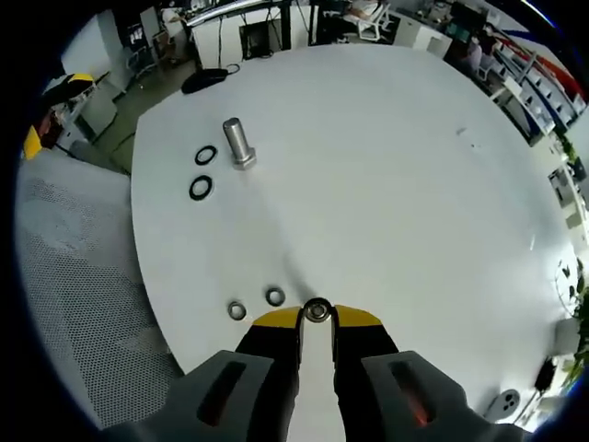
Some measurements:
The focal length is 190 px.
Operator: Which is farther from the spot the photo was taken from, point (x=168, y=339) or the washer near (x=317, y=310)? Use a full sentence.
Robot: Given point (x=168, y=339) and the washer near (x=317, y=310), the farther one from the lens is point (x=168, y=339).
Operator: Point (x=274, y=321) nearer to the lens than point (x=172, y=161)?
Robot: Yes
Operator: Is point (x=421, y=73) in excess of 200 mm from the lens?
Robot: Yes
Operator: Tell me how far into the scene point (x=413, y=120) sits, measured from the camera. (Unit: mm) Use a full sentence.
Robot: Point (x=413, y=120) appears at a camera distance of 277 mm.
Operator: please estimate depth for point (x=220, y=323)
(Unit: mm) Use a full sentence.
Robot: From the viewpoint of this photo, point (x=220, y=323) is 161 mm away.
